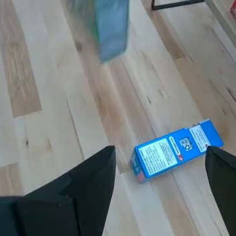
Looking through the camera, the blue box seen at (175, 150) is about 28cm away.
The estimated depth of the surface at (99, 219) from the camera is 8cm.
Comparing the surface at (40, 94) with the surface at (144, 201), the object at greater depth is the surface at (40, 94).
